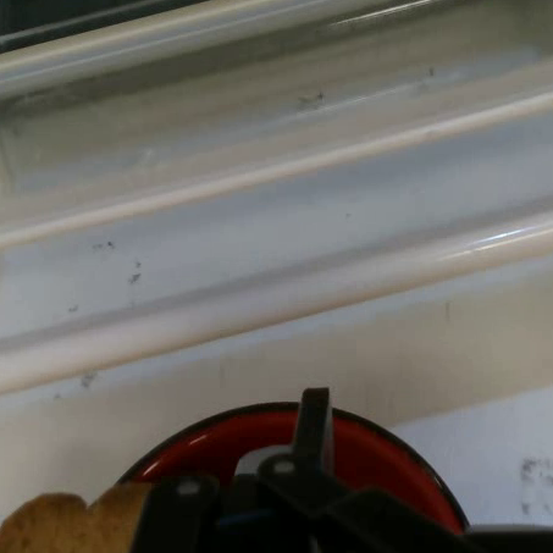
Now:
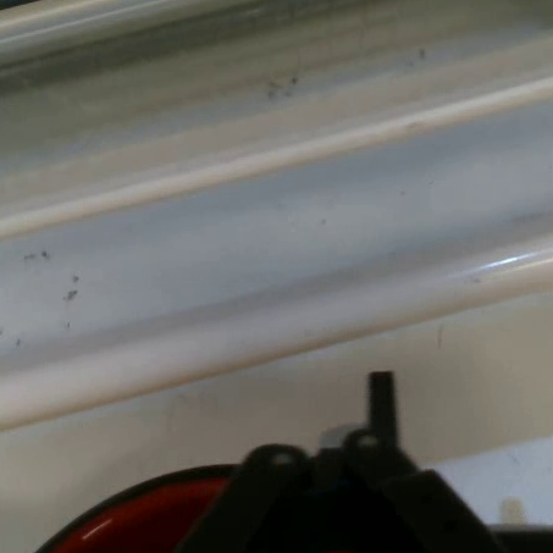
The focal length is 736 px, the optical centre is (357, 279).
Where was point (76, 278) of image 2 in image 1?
[138, 264]
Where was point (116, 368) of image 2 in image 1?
[205, 316]
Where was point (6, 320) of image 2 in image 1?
[79, 299]
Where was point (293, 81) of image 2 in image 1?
[320, 96]
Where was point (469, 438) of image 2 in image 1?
[472, 392]
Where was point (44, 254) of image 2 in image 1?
[110, 244]
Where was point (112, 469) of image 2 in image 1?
[175, 419]
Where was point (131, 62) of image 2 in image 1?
[177, 79]
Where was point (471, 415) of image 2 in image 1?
[474, 374]
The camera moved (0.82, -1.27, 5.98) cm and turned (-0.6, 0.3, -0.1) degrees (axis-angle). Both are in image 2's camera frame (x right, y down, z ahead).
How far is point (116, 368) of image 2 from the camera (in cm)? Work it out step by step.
Same point in image 1: (205, 316)
Lens distortion: small
Corrected for the turn = (205, 316) rotated by (0.6, -0.3, 0.1) degrees = (201, 308)
Parallax in x = 201 - 116 = 85 px
Pixels from centre = 201 - 357 = -156 px
Depth = (focal length · move right - pixels from centre · move ahead) / parallax = (736 · 0.82 - (-156) · 5.98) / 85 = (603.52 - (-932.88)) / 85 = 1536.4 / 85 = 18.1 cm
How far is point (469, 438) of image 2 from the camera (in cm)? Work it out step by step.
Same point in image 1: (472, 392)
Lens distortion: small
Corrected for the turn = (472, 392) rotated by (0.6, -0.3, 0.1) degrees = (468, 384)
Parallax in y = 384 - 438 = -54 px
Pixels from centre = 384 - 279 = 105 px
Depth = (focal length · move down - pixels from centre · move ahead) / parallax = (736 · (-1.27) - 105 · 5.98) / (-54) = (-934.72 - 627.9) / (-54) = -1562.62 / (-54) = 28.9 cm
